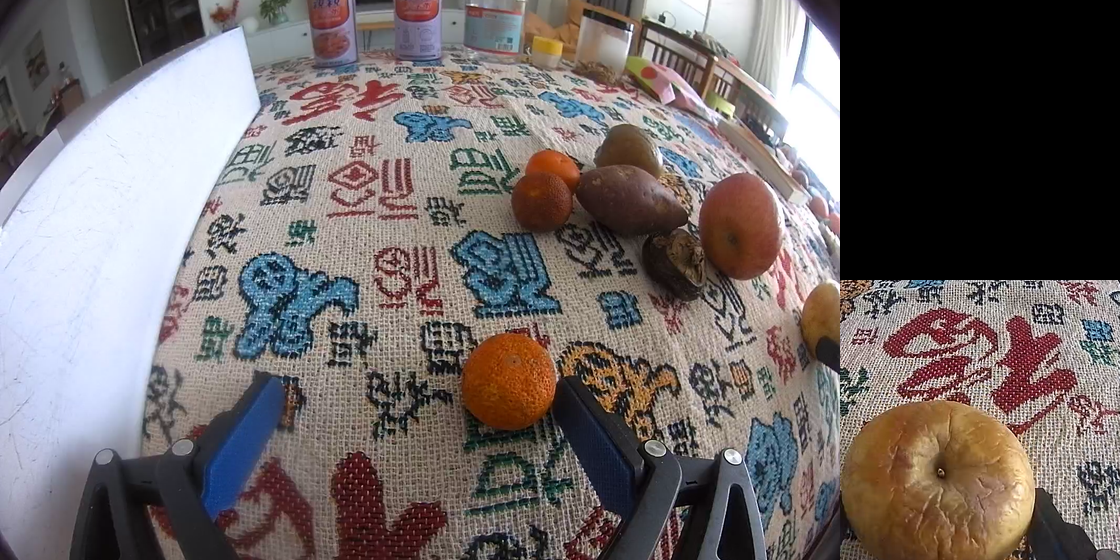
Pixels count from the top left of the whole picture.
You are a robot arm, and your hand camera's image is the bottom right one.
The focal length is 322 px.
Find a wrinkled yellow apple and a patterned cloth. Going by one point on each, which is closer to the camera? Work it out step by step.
Wrinkled yellow apple: pixel (938, 489), depth ≈ 9.1 cm
Patterned cloth: pixel (1033, 345), depth ≈ 19.8 cm
Compare the depths: 9.1 < 19.8
Answer: wrinkled yellow apple
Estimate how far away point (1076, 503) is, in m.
0.13
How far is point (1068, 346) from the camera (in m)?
0.20
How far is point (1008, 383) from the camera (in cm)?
18.0
